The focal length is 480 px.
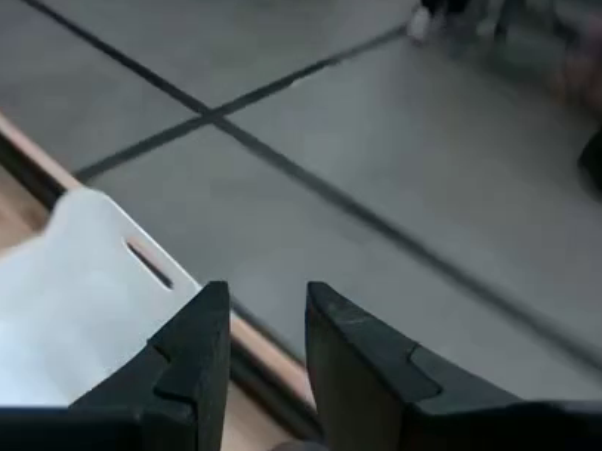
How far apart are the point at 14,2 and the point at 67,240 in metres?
2.898

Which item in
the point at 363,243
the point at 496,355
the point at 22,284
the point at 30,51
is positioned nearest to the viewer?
the point at 22,284

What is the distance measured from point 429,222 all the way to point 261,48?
131.0 centimetres

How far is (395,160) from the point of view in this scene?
199.4 centimetres

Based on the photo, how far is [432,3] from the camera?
2616mm

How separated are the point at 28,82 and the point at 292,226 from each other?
53.17 inches

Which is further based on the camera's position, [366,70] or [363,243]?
[366,70]

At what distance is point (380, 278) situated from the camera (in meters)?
1.546

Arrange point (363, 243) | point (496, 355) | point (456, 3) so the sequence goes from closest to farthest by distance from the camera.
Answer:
point (496, 355)
point (363, 243)
point (456, 3)

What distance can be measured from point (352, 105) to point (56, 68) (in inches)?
53.59

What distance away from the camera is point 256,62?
7.676 ft

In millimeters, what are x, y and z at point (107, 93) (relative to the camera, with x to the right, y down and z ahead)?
(-831, -567, 1967)

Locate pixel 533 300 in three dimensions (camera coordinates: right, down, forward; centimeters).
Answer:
(70.9, 23.4, 159.2)

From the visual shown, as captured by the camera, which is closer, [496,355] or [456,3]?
[496,355]

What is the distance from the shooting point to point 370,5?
3051 millimetres

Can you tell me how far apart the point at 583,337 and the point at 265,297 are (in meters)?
0.942

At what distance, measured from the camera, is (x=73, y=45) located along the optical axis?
7.311 ft

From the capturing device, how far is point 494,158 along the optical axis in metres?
2.108

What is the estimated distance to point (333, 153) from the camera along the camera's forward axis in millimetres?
1961

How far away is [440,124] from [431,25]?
819 millimetres

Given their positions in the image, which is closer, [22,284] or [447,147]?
[22,284]

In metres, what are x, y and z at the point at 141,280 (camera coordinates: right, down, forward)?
(-0.113, 0.039, 0.326)

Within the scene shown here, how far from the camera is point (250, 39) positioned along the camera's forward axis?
8.253 feet
